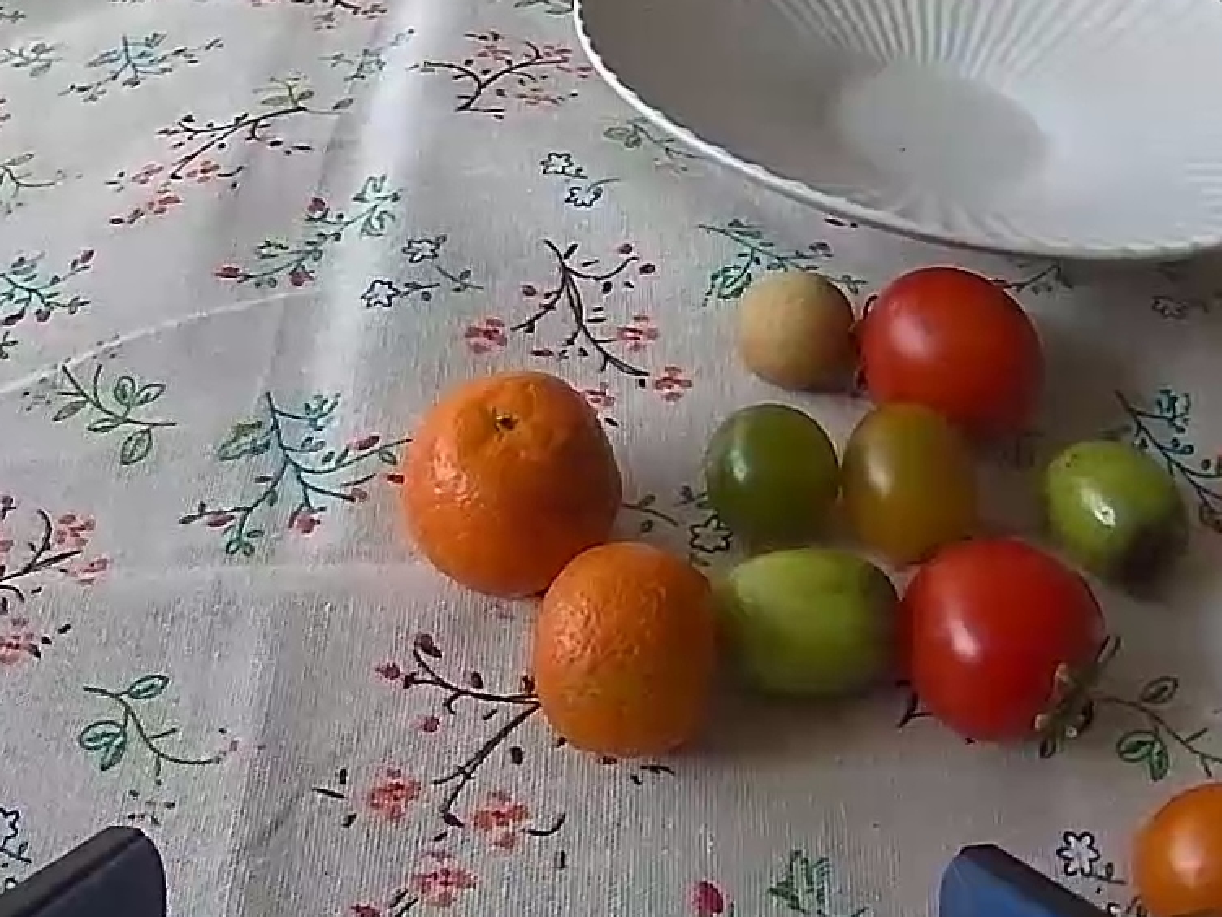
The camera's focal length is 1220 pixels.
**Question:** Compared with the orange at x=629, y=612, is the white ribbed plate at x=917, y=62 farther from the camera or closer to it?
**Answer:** farther

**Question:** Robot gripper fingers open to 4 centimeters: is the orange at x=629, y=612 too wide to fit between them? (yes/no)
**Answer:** no

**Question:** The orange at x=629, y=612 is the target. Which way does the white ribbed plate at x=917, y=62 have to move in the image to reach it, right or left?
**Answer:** left

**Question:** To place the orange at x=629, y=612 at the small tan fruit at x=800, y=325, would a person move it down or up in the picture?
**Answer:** up

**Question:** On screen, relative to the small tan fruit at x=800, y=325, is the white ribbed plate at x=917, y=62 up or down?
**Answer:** up

